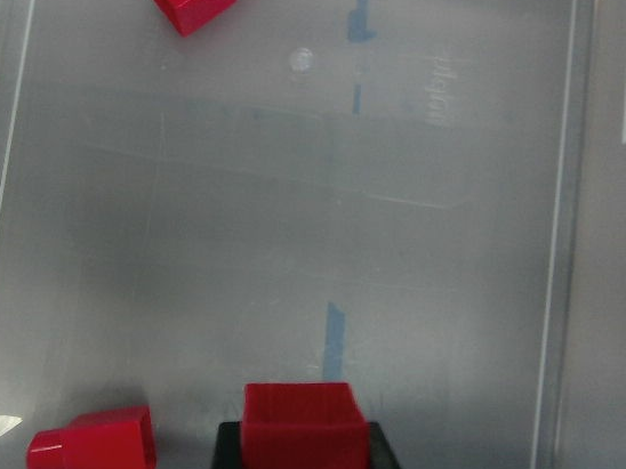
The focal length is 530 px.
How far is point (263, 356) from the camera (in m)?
0.288
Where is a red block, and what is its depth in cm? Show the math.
Location: (304, 436)
Opposite edges: (242, 457), (368, 457)
Span in pixels = 368 - 242 = 126 px
Real span: about 3.2 cm
Depth = focal length * real span / span in pixels = 530 * 3.2 / 126 = 13.5 cm
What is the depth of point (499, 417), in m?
0.295
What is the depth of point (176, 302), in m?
0.287
